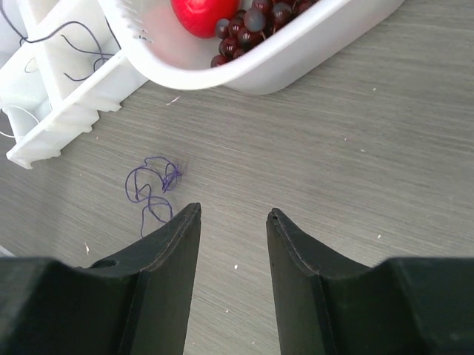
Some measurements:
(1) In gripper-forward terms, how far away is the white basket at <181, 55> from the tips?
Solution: Something like 19.6 cm.
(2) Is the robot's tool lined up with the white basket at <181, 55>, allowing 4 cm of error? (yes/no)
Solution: No
